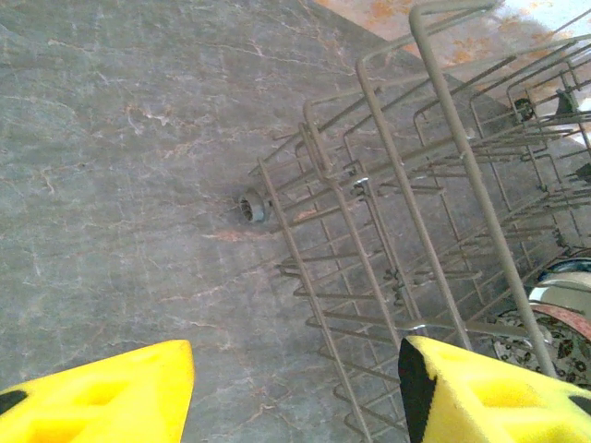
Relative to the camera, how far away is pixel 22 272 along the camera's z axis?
10.84 inches

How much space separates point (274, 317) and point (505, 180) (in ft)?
1.368

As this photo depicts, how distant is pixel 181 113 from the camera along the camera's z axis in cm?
34.9

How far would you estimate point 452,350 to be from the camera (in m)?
0.081

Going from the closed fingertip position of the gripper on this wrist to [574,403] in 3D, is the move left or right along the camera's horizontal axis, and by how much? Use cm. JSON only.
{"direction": "right", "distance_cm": 4.6}

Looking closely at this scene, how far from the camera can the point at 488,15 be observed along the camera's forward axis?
0.441 m

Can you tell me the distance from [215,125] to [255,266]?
14.5 cm

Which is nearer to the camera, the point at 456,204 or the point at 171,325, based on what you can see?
the point at 171,325

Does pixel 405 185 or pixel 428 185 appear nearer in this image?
pixel 405 185

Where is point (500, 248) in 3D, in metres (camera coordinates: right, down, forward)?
(0.085, 0.011, 0.145)

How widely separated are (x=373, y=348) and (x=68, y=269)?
30.2 centimetres

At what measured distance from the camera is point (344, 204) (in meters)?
0.210

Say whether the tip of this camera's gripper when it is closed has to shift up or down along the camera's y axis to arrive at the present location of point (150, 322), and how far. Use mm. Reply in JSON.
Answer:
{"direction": "down", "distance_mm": 50}

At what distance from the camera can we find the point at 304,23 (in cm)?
43.0

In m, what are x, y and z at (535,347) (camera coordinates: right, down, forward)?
(0.100, 0.051, 0.147)

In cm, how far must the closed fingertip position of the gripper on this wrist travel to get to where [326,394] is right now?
30.4

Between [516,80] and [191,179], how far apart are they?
490 millimetres

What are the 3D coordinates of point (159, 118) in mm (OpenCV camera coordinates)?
(-123, -97, 339)

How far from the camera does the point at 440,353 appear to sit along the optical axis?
0.080m

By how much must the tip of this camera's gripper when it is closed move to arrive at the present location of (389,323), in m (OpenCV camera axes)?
(0.056, 0.025, 0.119)

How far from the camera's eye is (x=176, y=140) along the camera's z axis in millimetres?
342

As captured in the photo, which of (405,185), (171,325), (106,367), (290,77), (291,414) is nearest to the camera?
(106,367)

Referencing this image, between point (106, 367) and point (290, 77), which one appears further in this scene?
point (290, 77)

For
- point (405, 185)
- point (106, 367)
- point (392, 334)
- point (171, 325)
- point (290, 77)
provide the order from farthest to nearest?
point (290, 77)
point (171, 325)
point (392, 334)
point (405, 185)
point (106, 367)

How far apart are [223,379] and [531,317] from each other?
0.851ft

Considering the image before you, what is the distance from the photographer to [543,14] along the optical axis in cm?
42.9

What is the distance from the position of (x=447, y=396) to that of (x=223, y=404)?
0.984 feet
